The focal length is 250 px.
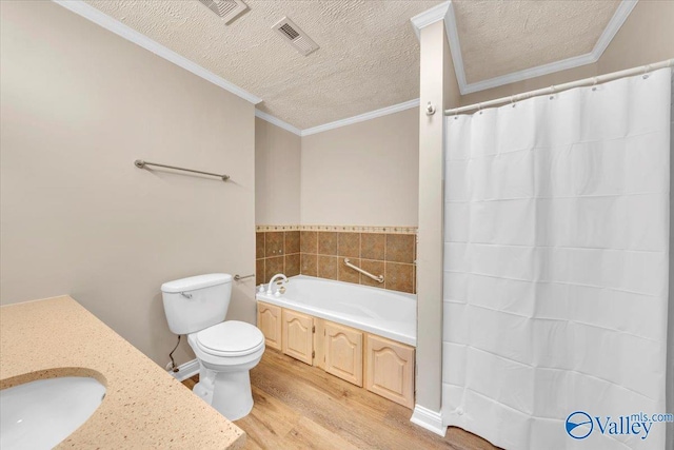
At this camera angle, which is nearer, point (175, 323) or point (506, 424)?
point (506, 424)

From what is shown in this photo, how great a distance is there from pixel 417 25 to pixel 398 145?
1.17 meters

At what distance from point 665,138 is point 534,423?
1387 mm

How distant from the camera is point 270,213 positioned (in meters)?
2.85

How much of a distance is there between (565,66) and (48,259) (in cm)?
349

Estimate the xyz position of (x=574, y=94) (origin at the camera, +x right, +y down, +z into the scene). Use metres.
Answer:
(1.10, -0.60, 1.16)

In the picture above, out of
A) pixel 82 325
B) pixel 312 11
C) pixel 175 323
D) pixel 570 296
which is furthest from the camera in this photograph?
pixel 175 323

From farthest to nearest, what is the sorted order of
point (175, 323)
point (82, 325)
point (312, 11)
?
1. point (175, 323)
2. point (312, 11)
3. point (82, 325)

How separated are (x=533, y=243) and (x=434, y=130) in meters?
0.79

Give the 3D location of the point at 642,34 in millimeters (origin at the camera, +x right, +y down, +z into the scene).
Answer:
(1529, -952, 1254)

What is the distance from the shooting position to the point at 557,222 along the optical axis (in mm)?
1209

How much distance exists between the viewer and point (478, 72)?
1.95 meters

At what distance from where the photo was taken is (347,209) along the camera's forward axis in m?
2.92

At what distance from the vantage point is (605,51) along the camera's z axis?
1626 mm

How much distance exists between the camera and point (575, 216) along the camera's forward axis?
1.17 m

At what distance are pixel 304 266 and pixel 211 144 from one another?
176 cm

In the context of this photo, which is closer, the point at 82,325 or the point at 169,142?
the point at 82,325

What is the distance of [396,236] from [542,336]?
4.81ft

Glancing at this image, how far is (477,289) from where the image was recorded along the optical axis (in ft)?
4.53

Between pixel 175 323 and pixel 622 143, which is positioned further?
pixel 175 323

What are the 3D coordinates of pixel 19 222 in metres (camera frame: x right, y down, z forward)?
(-1.59, -0.01, 1.25)

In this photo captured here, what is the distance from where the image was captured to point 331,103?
99.0 inches

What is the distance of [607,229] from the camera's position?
111 centimetres
